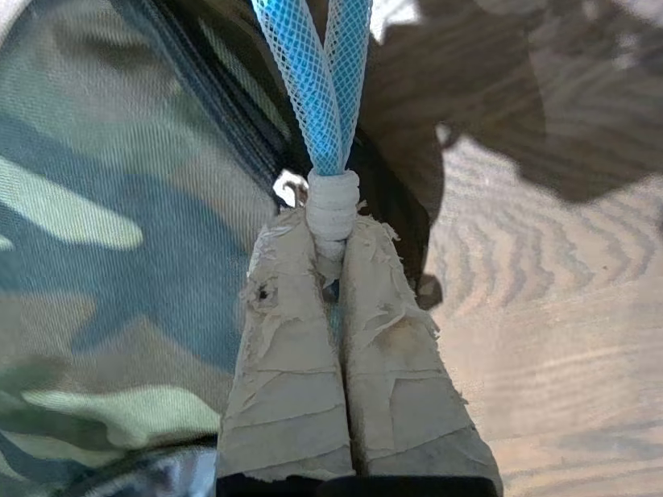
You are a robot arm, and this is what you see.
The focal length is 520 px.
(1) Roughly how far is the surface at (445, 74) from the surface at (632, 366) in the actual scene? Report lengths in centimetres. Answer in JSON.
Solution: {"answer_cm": 26.7}
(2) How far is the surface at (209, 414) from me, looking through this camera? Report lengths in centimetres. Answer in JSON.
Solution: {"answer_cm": 22.3}
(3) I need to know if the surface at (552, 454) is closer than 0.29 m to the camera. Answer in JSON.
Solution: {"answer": false}
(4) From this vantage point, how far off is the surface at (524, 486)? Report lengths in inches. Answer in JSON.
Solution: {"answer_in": 19.4}
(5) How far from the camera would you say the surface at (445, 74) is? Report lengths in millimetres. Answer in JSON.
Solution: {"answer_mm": 322}
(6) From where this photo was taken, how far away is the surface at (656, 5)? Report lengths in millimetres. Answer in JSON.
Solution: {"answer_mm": 295}
